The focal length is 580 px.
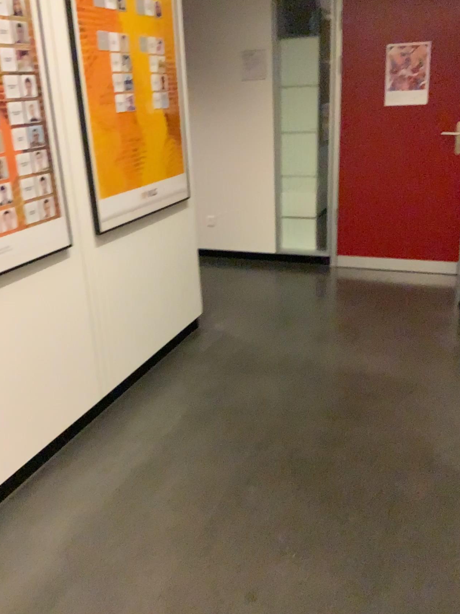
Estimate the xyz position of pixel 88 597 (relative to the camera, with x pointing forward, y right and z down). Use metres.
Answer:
(1.77, -0.42, 0.87)

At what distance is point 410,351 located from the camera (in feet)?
10.6

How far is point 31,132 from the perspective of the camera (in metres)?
2.10

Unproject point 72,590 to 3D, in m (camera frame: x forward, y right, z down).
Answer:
(1.81, -0.48, 0.86)

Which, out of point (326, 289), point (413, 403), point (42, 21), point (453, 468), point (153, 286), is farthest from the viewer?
point (326, 289)

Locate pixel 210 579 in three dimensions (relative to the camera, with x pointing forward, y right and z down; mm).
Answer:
(1818, -60, 839)

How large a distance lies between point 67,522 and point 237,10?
3.89 metres

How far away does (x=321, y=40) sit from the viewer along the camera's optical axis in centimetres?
430

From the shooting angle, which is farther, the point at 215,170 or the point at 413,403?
the point at 215,170

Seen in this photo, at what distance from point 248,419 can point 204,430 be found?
0.69 ft

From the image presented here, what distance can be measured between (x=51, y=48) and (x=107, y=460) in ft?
5.37

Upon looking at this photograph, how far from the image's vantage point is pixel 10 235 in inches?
80.7

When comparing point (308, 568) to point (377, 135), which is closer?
point (308, 568)

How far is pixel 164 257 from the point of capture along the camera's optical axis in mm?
3222

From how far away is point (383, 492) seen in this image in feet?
7.06

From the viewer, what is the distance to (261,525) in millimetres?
2029

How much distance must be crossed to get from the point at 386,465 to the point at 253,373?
97cm

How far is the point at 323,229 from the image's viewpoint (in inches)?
189

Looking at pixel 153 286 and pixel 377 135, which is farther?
pixel 377 135

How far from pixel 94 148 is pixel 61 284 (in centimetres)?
61

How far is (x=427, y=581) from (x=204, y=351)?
6.13 feet

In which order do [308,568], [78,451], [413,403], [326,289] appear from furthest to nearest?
[326,289] → [413,403] → [78,451] → [308,568]

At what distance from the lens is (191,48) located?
467 centimetres
